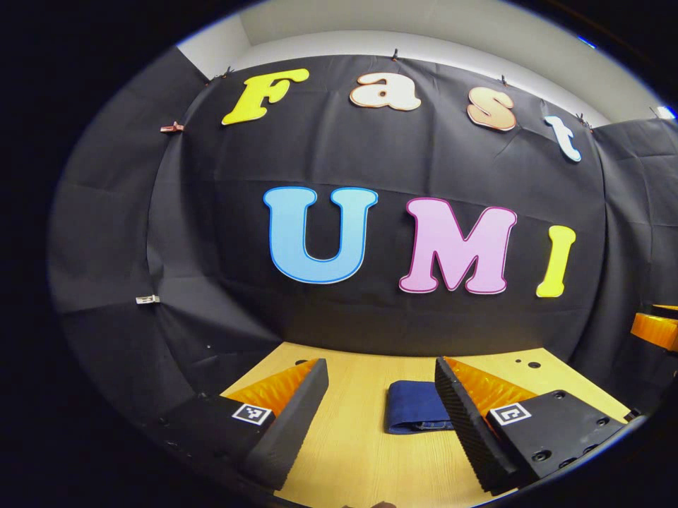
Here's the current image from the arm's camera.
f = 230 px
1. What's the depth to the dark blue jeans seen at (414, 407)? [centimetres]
roughly 40.9 centimetres
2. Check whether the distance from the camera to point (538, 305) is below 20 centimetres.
no
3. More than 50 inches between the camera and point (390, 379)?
no
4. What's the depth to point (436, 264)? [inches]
roughly 23.9 inches
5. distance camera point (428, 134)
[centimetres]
roughly 57.0 centimetres
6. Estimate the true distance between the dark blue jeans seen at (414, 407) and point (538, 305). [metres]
roughly 0.605 metres
